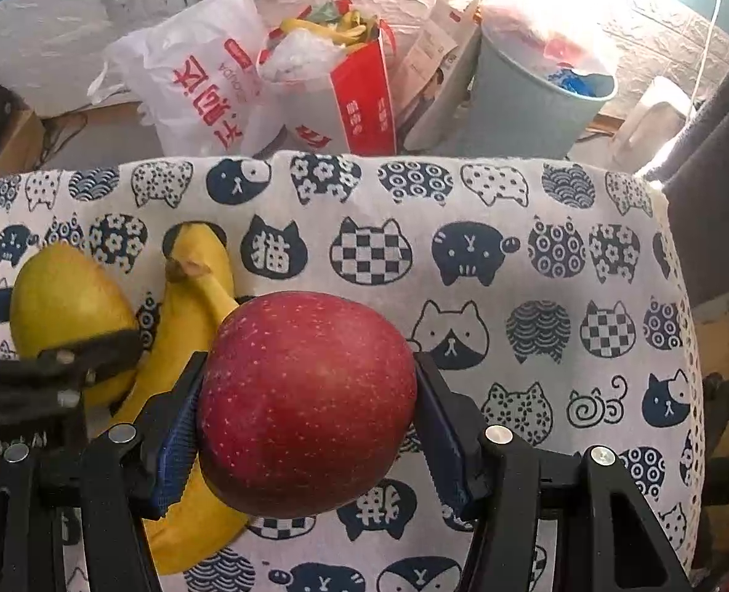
Operator: What's the spatial distance between pixel (445, 351) and pixel (322, 68)? Measure in cm. Just the number.
Robot: 40.4
Operator: What's the depth of pixel (322, 68) in this frame? Measure in cm. Just the number.
Robot: 42.3
Operator: what depth is pixel (77, 460) at
Measure in cm. Just the number.
Robot: 6.0
Operator: Say the depth of pixel (622, 298). Measure in cm. Just the number.
Robot: 19.6
Operator: What is the distance between the camera and pixel (479, 328)? Measure in cm. Just the number.
Robot: 19.7
Operator: Pixel (431, 5) is how far from the camera? Measure in cm. Just the number.
Robot: 53.0
Operator: Depth to pixel (144, 128), please. Measure in cm. Just the number.
Robot: 69.7
Operator: Along the viewing direction, how far away is pixel (445, 351)? Measure in cm. Just the number.
Robot: 19.5
